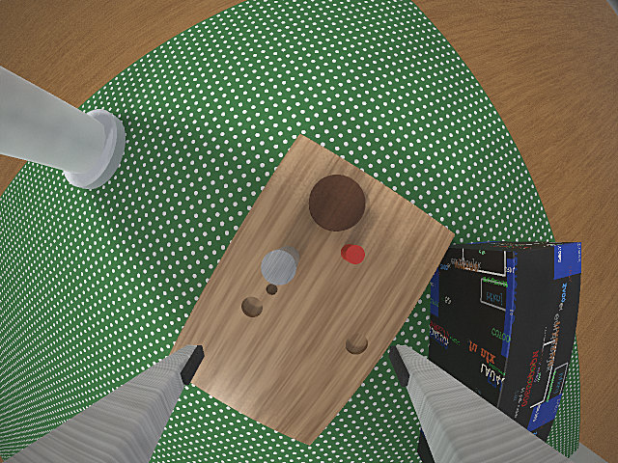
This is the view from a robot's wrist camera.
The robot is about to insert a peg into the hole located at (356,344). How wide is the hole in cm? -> 1.7 cm
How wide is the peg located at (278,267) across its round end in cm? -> 1.7 cm
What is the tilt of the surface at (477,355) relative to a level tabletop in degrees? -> 90°
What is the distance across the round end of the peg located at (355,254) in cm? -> 1.2 cm
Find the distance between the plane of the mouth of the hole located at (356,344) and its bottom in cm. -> 0.5 cm
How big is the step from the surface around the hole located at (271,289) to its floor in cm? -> 0.6 cm
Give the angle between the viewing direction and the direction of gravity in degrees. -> 1°
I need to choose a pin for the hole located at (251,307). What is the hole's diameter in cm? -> 1.6 cm
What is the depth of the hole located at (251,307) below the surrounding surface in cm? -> 0.7 cm
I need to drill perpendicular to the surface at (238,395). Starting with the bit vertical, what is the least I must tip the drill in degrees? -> 0°
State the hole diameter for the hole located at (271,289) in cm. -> 0.8 cm
